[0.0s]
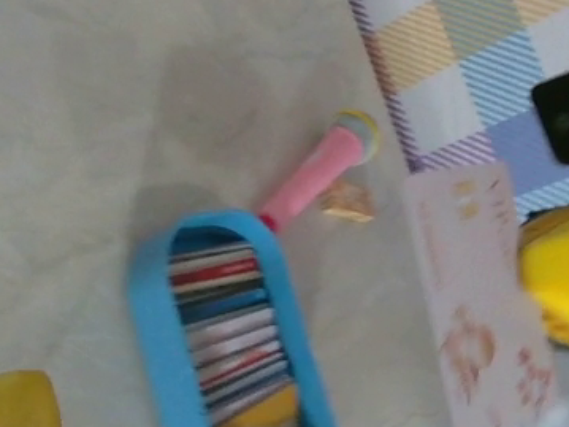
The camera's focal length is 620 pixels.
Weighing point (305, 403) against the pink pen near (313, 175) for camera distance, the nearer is point (305, 403).
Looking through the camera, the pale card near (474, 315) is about 20 cm away.
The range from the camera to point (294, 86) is 58 cm.
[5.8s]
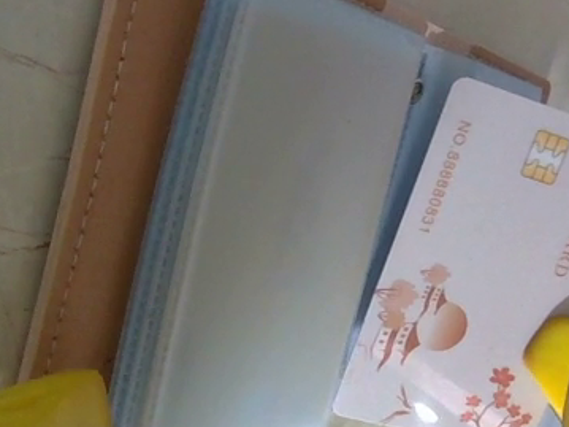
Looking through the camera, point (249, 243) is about 11 cm away.
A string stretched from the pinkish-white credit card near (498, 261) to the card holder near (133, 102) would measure 9 cm.
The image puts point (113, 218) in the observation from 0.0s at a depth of 38 cm.
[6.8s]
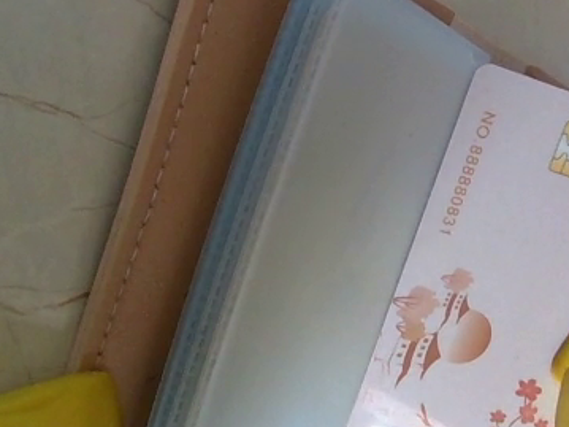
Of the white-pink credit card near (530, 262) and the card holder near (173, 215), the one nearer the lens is the card holder.
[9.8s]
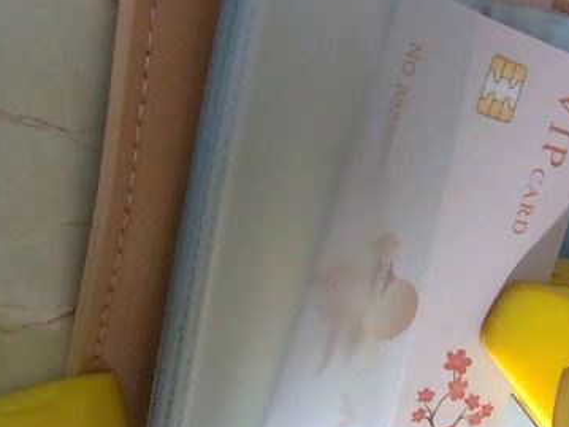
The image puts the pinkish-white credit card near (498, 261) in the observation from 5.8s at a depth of 15 cm.
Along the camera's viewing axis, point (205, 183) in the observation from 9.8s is 9 cm out.
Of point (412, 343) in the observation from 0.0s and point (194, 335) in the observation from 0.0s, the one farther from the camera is point (412, 343) in the observation from 0.0s.
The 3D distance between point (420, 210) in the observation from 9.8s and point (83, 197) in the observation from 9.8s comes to 6 cm.
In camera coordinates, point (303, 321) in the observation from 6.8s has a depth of 11 cm.
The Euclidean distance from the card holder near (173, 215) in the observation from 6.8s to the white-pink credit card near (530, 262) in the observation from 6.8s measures 8 cm.
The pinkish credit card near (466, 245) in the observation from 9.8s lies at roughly 12 cm from the camera.
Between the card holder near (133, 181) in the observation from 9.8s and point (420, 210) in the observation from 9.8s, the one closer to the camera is the card holder near (133, 181) in the observation from 9.8s.
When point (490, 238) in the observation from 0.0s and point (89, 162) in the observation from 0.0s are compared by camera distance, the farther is point (89, 162) in the observation from 0.0s.
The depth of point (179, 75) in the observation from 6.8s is 9 cm.
